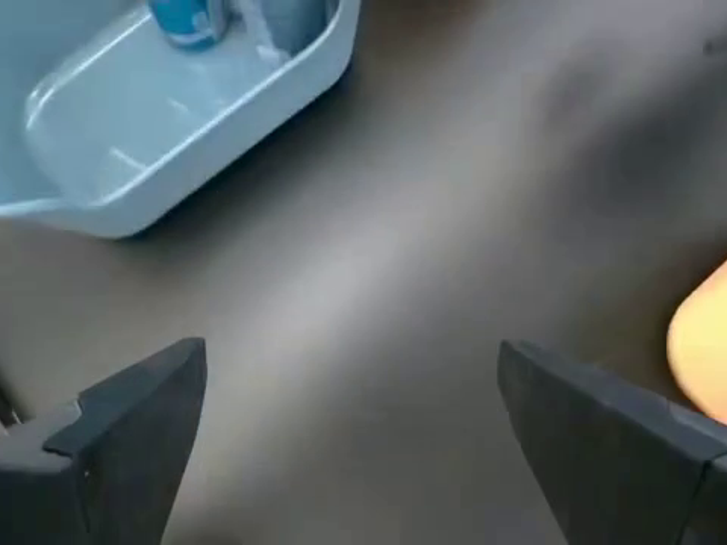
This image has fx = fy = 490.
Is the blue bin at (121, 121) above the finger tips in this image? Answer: yes
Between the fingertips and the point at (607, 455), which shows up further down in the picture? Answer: the point at (607, 455)
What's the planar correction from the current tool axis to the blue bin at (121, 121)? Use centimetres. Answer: 15 centimetres to the left / 4 centimetres up
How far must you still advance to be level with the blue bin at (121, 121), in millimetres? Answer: 286 millimetres
